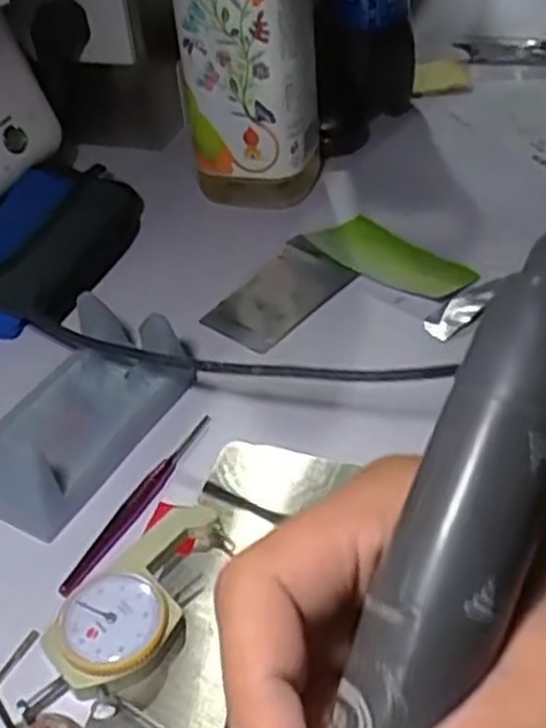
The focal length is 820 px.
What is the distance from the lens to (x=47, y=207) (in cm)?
50.0

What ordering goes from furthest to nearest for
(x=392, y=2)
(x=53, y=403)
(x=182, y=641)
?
(x=392, y=2)
(x=53, y=403)
(x=182, y=641)

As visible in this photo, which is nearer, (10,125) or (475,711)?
(475,711)

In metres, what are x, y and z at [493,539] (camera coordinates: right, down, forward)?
(0.043, 0.034, 0.164)

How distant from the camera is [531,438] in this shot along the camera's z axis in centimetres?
16.6

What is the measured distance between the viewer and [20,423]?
1.195 ft

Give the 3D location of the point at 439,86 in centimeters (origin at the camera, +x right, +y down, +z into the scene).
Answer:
(13.7, -22.7, 66.0)

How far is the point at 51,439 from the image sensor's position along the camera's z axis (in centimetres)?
35.6

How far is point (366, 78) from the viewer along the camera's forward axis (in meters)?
0.587

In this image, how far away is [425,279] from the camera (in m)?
0.441

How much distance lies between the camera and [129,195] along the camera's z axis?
1.711 feet

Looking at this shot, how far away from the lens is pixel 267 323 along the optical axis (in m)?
0.426

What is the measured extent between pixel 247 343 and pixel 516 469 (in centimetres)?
26.1

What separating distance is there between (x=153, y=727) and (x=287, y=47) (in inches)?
13.54

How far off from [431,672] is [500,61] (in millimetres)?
650

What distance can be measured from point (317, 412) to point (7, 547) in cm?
14.4

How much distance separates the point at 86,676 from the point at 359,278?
0.247m

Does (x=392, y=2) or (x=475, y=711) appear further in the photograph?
(x=392, y=2)

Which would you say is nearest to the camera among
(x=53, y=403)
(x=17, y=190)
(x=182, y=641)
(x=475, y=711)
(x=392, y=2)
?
(x=475, y=711)

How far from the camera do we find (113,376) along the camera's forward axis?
0.390 meters

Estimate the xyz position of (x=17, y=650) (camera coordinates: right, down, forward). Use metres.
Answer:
(-0.090, 0.100, 0.294)

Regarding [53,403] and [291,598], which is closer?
[291,598]

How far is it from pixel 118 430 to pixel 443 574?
0.226 meters
